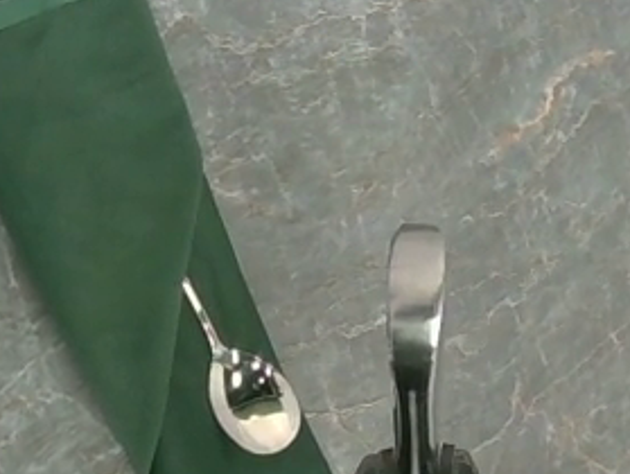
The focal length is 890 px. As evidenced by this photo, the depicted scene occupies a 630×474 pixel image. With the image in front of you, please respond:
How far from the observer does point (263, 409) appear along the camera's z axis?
0.379 meters

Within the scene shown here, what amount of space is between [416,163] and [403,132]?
0.064 feet

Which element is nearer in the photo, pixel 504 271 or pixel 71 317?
pixel 71 317

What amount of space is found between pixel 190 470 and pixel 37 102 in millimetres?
151

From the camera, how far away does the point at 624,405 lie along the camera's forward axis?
2.169ft

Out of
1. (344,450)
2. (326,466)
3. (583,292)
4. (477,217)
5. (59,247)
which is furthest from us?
(583,292)

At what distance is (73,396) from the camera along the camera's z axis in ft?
1.150

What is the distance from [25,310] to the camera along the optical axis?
341mm

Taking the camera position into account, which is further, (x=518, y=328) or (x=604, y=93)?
(x=604, y=93)

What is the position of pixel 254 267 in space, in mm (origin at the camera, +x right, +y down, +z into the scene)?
(-27, 15, 416)

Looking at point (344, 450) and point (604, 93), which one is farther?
point (604, 93)

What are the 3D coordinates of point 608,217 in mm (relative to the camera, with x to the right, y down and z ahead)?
(219, -15, 649)

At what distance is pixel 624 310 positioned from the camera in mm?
664

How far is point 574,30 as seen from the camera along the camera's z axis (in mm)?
624

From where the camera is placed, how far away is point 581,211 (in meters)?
0.622

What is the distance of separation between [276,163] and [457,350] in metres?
0.168

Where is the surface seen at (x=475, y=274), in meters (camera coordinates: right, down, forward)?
(0.097, 0.022, 0.532)

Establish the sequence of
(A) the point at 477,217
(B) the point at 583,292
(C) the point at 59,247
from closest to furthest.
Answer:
1. (C) the point at 59,247
2. (A) the point at 477,217
3. (B) the point at 583,292

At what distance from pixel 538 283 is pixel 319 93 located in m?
0.219

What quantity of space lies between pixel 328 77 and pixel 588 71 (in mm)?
263

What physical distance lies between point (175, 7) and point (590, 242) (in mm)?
363

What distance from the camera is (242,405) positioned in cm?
37.8

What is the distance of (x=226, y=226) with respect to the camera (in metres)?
0.407
